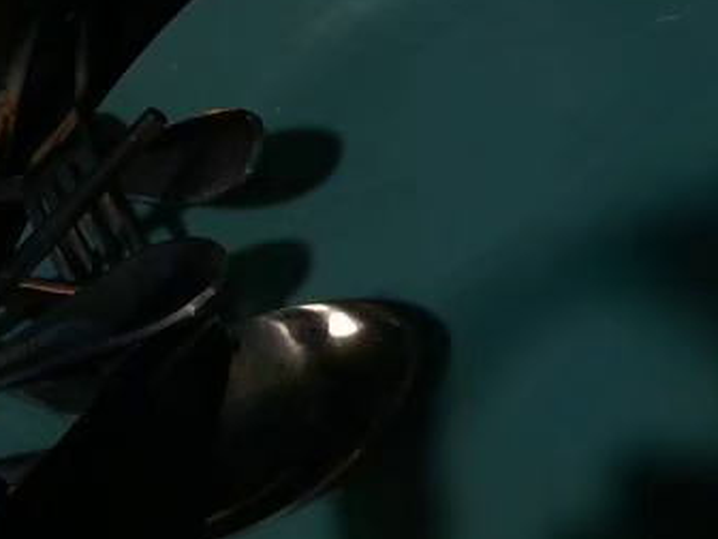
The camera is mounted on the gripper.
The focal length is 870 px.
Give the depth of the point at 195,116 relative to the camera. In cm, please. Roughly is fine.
About 19 centimeters.
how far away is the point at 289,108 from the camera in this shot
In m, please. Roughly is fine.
Roughly 0.18 meters.
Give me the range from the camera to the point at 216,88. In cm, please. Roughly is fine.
Somewhere near 19 centimeters.
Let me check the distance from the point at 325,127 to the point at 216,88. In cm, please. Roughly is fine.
Looks like 3 centimeters.
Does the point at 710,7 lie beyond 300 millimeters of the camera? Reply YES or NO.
NO.
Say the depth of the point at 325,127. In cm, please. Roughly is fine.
The depth is 17 centimeters.
